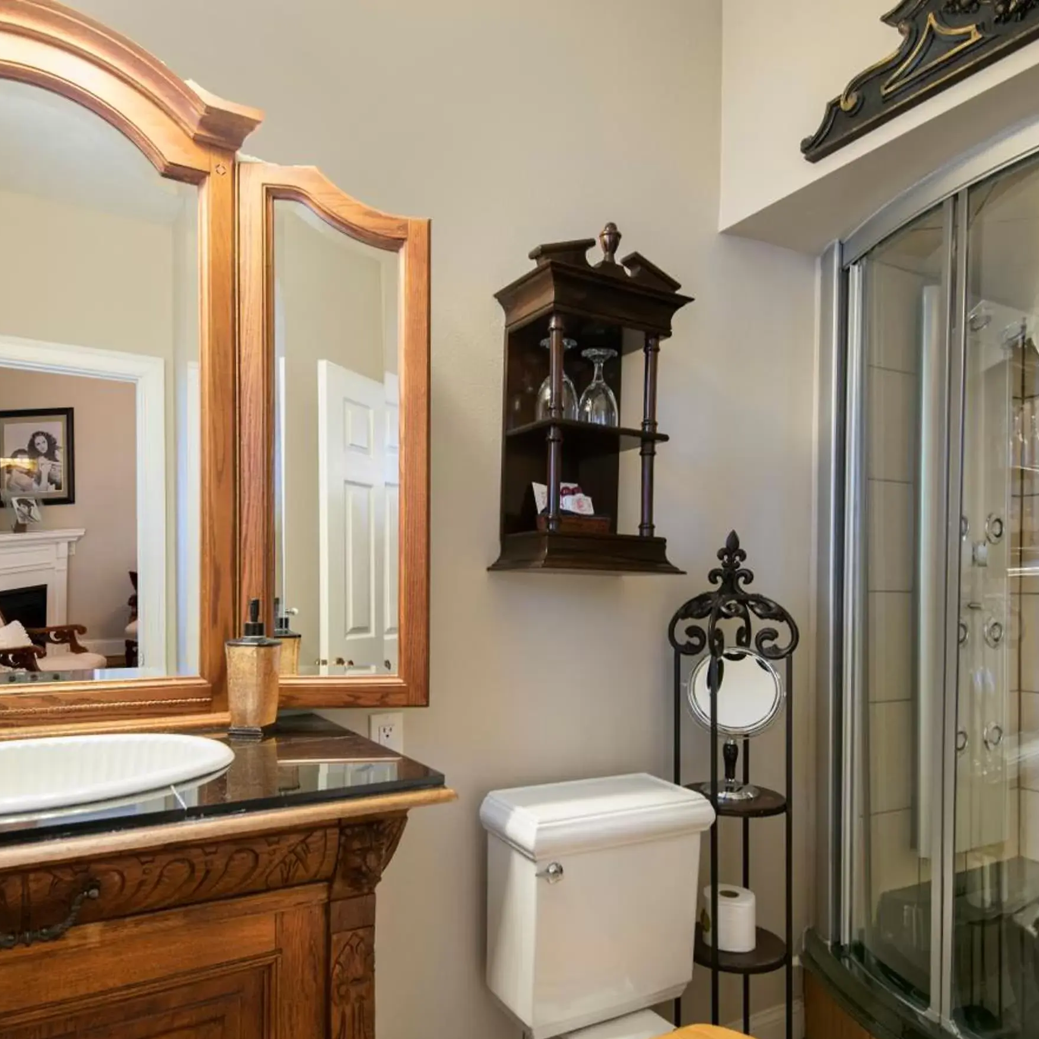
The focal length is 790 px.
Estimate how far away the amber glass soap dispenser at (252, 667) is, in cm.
127.2
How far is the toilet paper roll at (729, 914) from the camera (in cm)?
177.3
